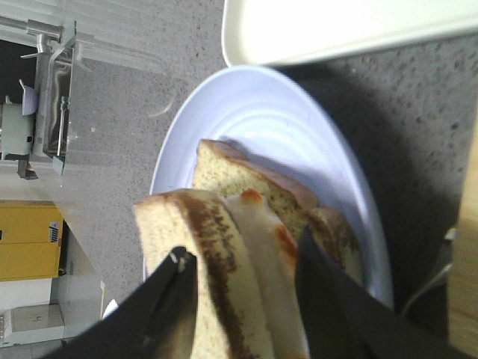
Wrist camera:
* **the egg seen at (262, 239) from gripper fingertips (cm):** 3.8
